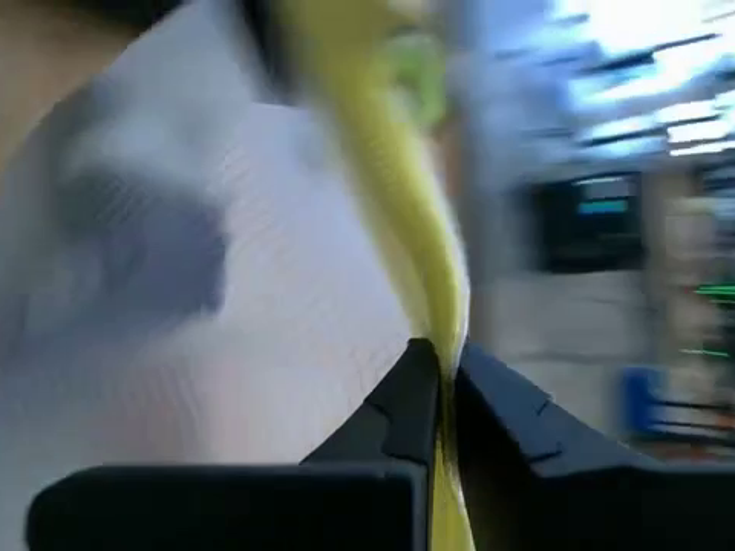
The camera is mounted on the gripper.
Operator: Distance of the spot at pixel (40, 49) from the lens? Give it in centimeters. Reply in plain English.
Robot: The camera is separated from the spot at pixel (40, 49) by 26.0cm.
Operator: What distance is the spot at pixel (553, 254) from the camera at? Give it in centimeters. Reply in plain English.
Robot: Measured from the camera, the spot at pixel (553, 254) is 261.7cm away.
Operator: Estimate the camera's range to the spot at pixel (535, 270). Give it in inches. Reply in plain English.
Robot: The depth of the spot at pixel (535, 270) is 108.0in.
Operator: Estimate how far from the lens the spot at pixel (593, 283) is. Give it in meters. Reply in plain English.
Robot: From the viewpoint of this photo, the spot at pixel (593, 283) is 2.765m away.
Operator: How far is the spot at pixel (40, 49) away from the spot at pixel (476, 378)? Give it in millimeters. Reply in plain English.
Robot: The direct distance between the spot at pixel (40, 49) and the spot at pixel (476, 378) works out to 289mm.
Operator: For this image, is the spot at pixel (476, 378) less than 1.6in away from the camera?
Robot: No
